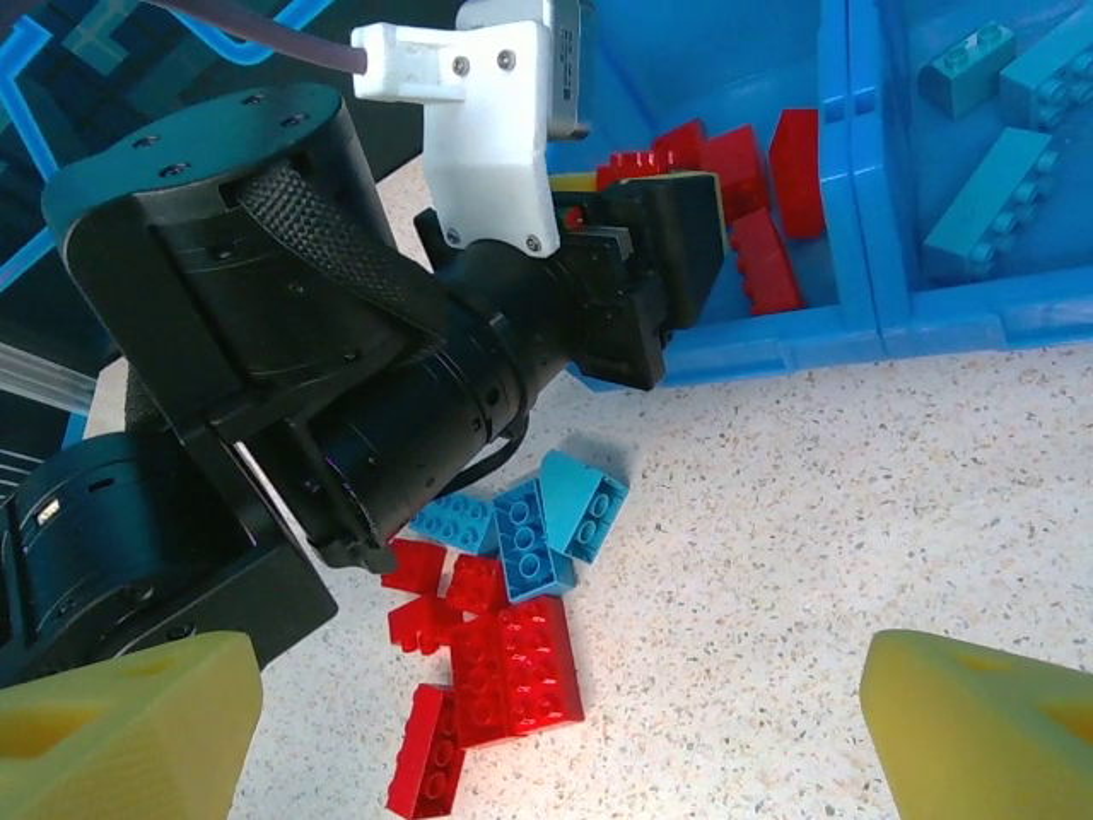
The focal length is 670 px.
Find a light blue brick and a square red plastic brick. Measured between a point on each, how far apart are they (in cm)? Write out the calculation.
Light blue brick: at (1011, 180), depth ≈ 28.7 cm
Square red plastic brick: at (431, 759), depth ≈ 35.0 cm
Difference in the image plane ≈ 38.7 cm
Depth difference = 35.0 - 28.7 = 6.3 cm
Straight-line distance = √(difference in the image plane² + depth difference²) = √(38.7² + 6.3²) = 39.2 cm
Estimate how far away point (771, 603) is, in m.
0.310
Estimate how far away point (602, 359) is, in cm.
25.2
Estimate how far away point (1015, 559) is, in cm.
26.5
